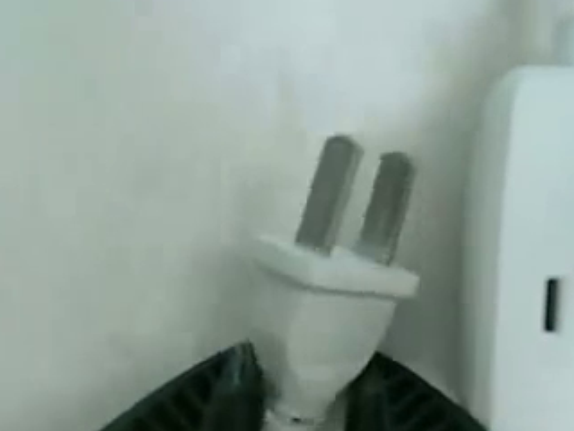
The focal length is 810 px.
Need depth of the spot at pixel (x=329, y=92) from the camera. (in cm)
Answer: 12.3
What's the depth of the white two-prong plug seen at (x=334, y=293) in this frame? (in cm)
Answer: 10.9
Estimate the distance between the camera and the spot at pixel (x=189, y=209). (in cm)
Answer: 12.5
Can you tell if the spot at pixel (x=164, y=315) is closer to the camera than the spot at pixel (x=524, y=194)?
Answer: No
